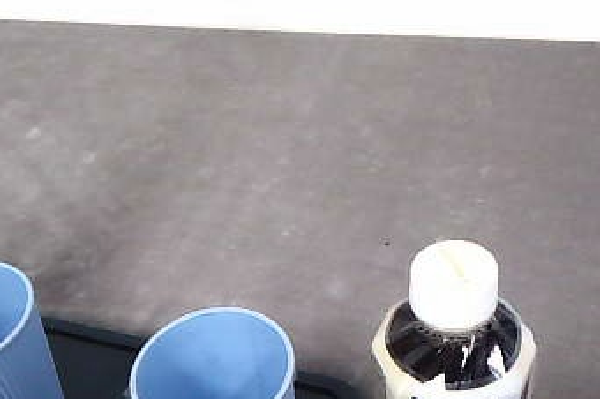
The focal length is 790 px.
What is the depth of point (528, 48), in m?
0.723
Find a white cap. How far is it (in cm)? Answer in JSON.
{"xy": [452, 271], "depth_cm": 27.9}
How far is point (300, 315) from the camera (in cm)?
55.2
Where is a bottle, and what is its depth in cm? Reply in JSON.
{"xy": [452, 346], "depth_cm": 28.9}
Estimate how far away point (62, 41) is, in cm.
86.0
